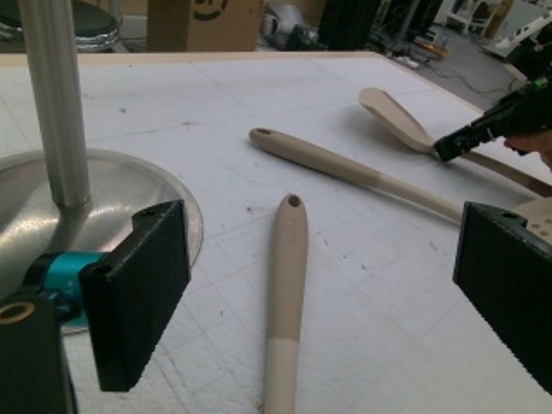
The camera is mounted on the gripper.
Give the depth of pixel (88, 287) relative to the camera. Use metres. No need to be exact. 0.07 m
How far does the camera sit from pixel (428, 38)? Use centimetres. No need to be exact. 343 cm
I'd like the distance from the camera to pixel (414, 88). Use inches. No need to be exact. 24 in
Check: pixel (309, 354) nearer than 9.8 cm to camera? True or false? False
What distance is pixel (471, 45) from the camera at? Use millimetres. 4401 mm
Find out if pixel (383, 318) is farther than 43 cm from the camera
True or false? False
